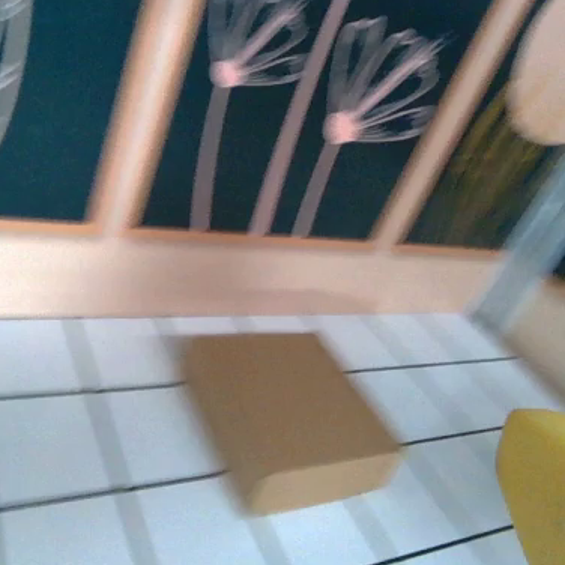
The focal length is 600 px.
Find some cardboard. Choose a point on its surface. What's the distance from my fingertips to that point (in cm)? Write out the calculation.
Where the fingertips would meet: pixel (204, 439), depth ≈ 9.4 cm
Cardboard: pixel (299, 441), depth ≈ 48.7 cm
Ahead = object depth - fingertip depth = 48.7 - 9.4 = 39.3 cm
Right of the fingertips ≈ 8.4 cm
Down from the fingertips ≈ 14.5 cm
Straight-line distance = √(ahead² + right² + down²) = √(39.3² + 8.4² + 14.5²) = 42.7 cm
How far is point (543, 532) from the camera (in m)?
0.083
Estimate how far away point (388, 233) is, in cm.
72.1
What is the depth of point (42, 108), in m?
0.478
